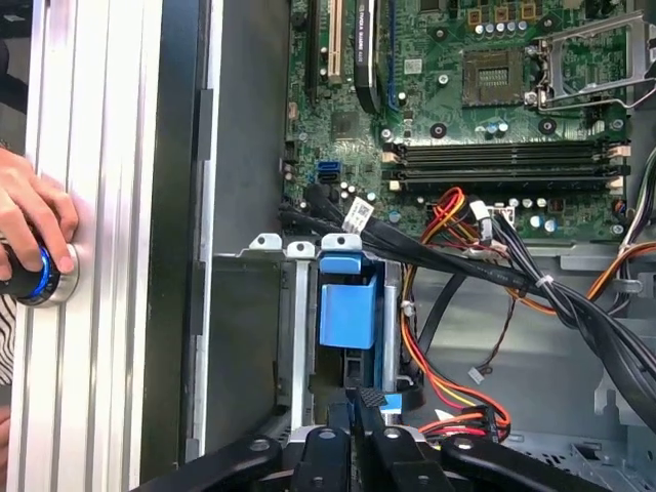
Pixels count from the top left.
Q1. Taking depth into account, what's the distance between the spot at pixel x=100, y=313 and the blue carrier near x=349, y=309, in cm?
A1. 31.4 cm

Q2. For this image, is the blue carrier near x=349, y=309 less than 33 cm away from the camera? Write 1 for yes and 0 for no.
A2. 1

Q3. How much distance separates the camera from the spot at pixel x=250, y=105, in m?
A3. 0.245 m

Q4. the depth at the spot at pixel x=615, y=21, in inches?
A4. 10.4 in

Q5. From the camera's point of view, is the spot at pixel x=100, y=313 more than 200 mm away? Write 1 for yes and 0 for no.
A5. 1

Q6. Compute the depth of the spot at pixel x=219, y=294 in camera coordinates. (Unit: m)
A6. 0.231 m

